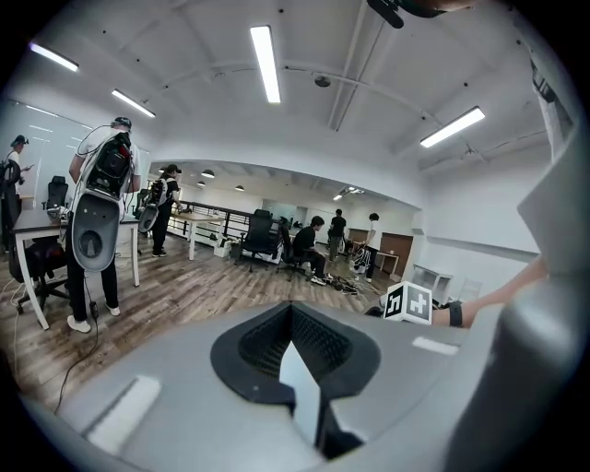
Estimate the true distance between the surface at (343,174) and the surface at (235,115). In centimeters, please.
311.6 cm or so.
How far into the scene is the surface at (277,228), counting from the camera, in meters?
Roughly 3.003 m.
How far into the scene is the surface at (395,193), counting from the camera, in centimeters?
290.9 cm or so.
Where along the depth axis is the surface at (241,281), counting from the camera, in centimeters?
Maybe 199.2 cm.
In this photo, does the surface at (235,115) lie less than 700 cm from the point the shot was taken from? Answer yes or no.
yes
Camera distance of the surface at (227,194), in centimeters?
514.6 cm from the camera.
